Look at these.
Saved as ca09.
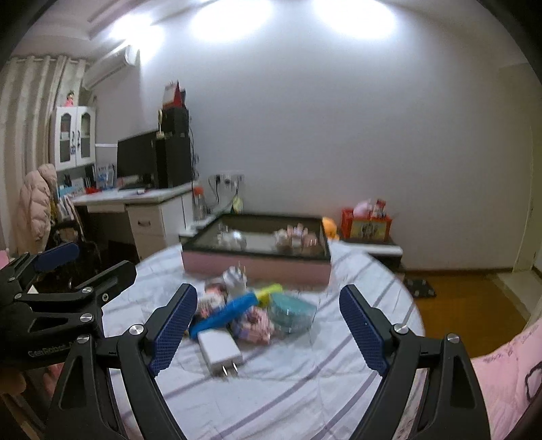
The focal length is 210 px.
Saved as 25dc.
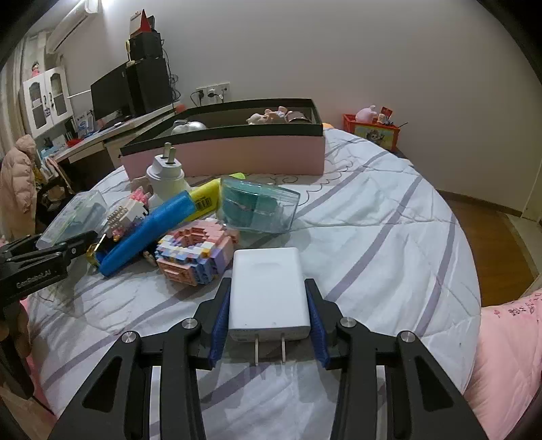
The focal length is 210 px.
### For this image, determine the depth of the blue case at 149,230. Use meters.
0.135 meters

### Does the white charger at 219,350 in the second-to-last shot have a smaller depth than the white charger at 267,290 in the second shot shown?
Nope

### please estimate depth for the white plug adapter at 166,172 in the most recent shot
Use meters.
0.163 meters

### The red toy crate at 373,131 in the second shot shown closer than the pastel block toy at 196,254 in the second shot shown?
Nope

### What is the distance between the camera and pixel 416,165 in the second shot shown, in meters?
1.228 meters

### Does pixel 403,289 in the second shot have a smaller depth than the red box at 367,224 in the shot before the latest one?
Yep

